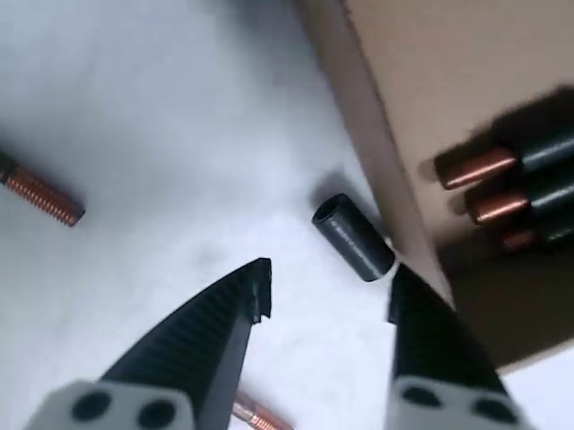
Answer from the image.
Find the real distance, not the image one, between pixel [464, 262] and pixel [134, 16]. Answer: Approximately 6.2 in.
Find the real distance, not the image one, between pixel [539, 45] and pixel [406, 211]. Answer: Approximately 3.5 in.
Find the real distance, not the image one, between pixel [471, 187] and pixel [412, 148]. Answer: Approximately 1.2 in.
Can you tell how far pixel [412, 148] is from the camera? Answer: Approximately 6.1 in.
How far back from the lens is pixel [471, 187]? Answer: Approximately 6.4 in.
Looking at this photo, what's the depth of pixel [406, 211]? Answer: Approximately 4.9 in.
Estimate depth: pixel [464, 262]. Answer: Approximately 6.7 in.
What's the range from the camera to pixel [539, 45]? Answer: Approximately 5.9 in.
